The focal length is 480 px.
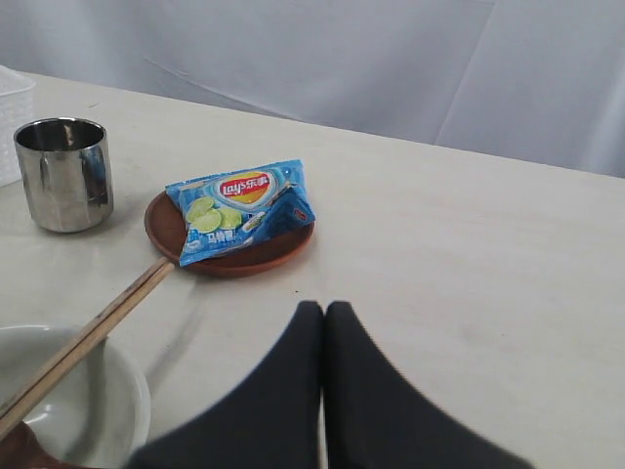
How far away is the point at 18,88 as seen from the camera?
46.2cm

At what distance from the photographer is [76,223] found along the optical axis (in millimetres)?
410

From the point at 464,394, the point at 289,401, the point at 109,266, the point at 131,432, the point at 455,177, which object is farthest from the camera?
the point at 455,177

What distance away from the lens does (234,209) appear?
1.287ft

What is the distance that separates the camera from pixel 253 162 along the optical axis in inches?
22.44

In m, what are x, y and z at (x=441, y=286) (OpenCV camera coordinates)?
(0.114, 0.062, 0.421)

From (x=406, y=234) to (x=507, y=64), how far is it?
490 mm

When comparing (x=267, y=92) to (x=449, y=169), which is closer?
(x=449, y=169)

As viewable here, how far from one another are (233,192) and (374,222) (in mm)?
160

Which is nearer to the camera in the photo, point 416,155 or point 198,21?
point 416,155

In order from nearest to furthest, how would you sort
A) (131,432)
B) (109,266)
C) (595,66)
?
1. (131,432)
2. (109,266)
3. (595,66)

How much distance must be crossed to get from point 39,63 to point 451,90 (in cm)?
77.3

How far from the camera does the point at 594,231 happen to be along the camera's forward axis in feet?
1.766

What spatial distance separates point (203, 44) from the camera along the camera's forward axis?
3.079 feet

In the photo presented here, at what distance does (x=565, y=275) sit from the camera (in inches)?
18.11

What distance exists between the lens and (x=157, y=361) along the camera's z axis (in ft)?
1.046

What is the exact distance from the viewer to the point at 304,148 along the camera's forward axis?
0.625m

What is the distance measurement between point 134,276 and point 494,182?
0.443 m

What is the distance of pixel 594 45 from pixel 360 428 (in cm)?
87.7

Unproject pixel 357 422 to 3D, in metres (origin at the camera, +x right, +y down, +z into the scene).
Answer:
(0.006, 0.028, 0.066)

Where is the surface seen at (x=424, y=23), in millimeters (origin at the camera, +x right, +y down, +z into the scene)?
(191, -325, 822)

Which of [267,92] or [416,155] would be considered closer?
[416,155]

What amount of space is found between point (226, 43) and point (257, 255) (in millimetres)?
644
